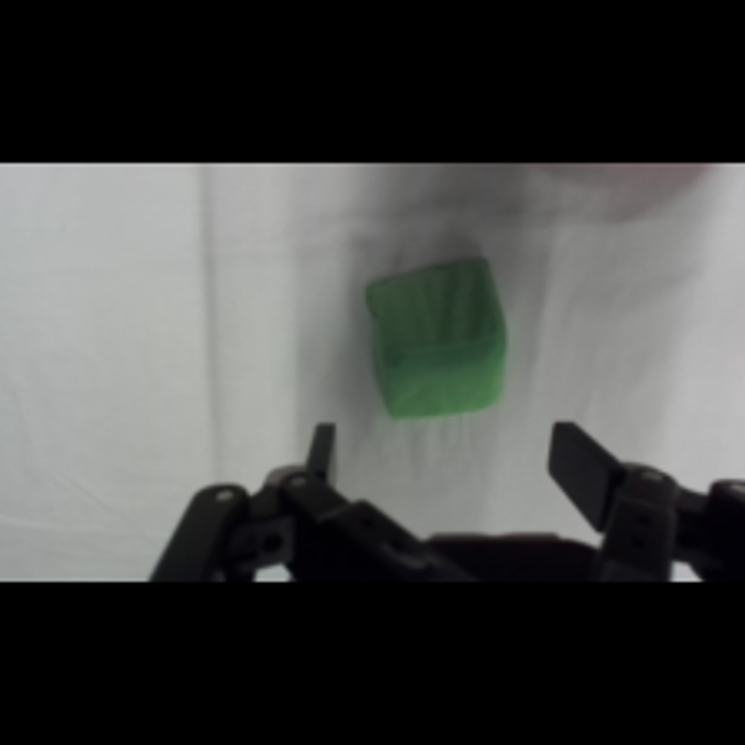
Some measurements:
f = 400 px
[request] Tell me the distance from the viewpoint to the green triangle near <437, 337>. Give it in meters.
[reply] 0.240 m.
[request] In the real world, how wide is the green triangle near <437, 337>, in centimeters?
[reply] Around 7.9 cm across.
